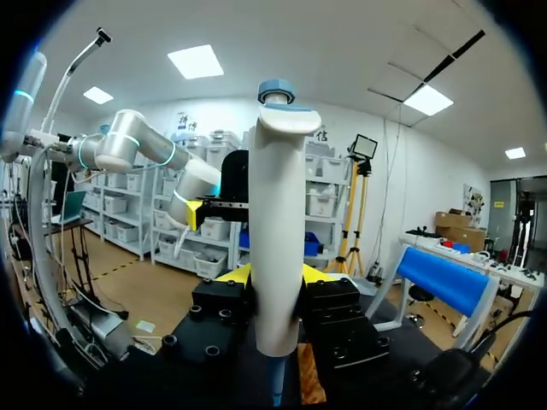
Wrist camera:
pixel (x=368, y=296) camera range (meters) ... 0.57
pixel (x=331, y=102) camera distance (meters) ... 2.35
depth to pixel (x=146, y=151) (meters) ... 0.47
pixel (x=161, y=287) distance from lens (meters) ... 1.49
pixel (x=229, y=126) vs pixel (x=244, y=154) nearer ... pixel (x=244, y=154)
